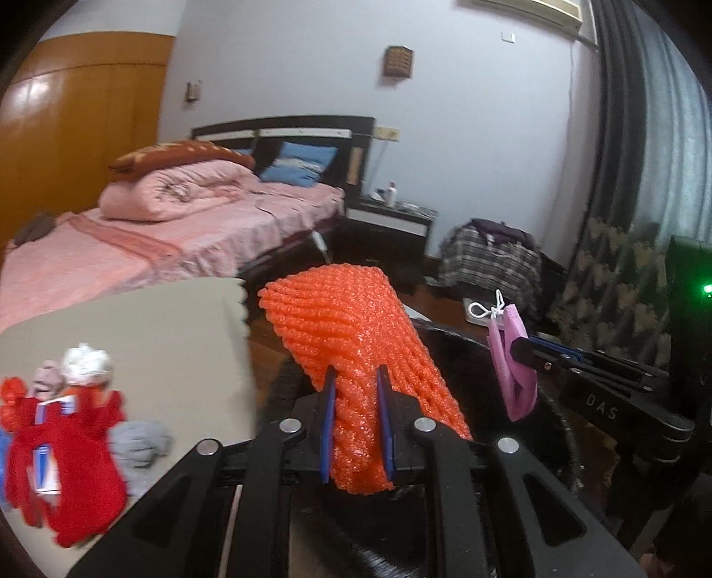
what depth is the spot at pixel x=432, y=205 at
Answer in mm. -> about 1658 mm
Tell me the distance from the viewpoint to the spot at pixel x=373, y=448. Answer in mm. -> about 101 mm
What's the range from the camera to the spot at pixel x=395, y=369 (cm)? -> about 13.7 cm
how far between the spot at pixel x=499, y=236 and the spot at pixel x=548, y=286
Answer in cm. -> about 45.0 cm
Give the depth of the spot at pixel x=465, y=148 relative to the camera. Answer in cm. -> about 143.1 cm
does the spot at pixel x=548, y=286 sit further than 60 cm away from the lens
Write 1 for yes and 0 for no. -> 1
